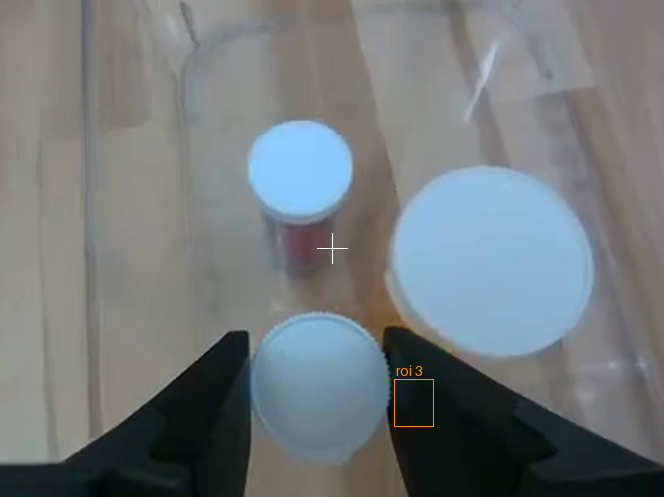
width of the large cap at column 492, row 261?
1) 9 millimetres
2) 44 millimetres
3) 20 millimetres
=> 2
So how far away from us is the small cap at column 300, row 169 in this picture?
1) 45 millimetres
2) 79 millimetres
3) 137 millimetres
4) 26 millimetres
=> 3
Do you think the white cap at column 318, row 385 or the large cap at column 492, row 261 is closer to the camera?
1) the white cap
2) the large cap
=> 1
